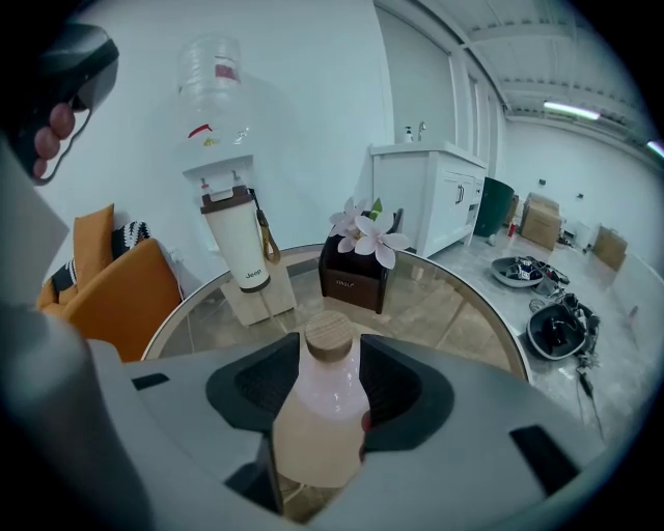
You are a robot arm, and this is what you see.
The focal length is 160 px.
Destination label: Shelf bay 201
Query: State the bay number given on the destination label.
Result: 201
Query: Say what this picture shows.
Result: A gripper holds a pale bottle with a wooden lid near a round glass table, with a cup, a flower box and a water dispenser beyond it in a white room.
Query: Pick the nearer of the spot at pixel (271, 282) and the flower box seen at (355, 272).
Result: The flower box seen at (355, 272).
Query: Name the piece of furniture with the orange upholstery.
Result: An armchair
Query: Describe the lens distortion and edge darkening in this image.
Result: Strong fisheye curvature with dark corners
